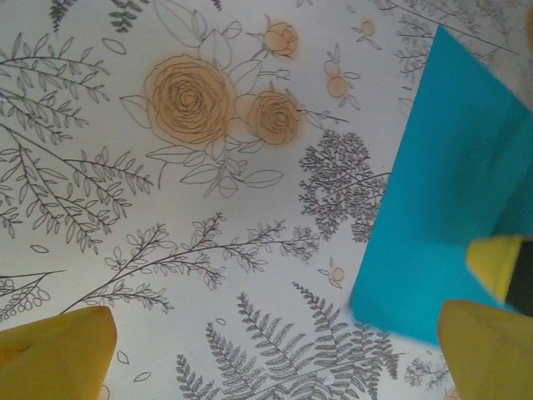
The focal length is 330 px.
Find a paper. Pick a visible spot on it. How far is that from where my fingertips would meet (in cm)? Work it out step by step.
Where the fingertips would meet: at (275, 319), depth ≈ 9.4 cm
Paper: at (463, 160), depth ≈ 22.0 cm
Ahead = object depth - fingertip depth = 22.0 - 9.4 = 12.6 cm
Right of the fingertips ≈ 13.1 cm
Down from the fingertips ≈ -6.2 cm
Straight-line distance = √(ahead² + right² + down²) = √(12.6² + 13.1² + (-6.2)²) = 19.2 cm
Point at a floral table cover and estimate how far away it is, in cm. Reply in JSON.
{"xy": [198, 149], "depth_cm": 14.5}
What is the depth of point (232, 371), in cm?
15.3
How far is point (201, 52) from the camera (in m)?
0.145
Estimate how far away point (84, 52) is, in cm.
12.6
